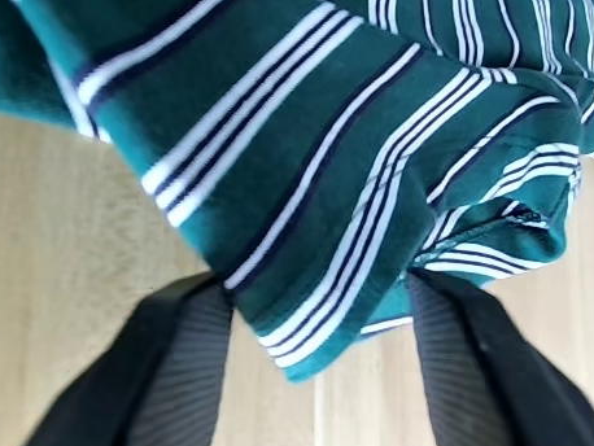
Q: Determine the additional camera distance of the surface at [528, 231] over the surface at [81, 147]. Measure in centimeters.
A: 6.5 cm
Q: Which of the surface at [73, 246] and the surface at [413, 134] is at the greater distance from the camera?
A: the surface at [413, 134]
Q: dist the surface at [413, 134] to the surface at [317, 195]? Measure in centimeters.
A: 4.4 cm
Q: Give the depth of the surface at [317, 195] relative to the camera. Measure in centimeters.
A: 10.3 cm
Q: Could you estimate how far the surface at [305, 361] is from the camera? Measure in centimeters.
A: 10.7 cm
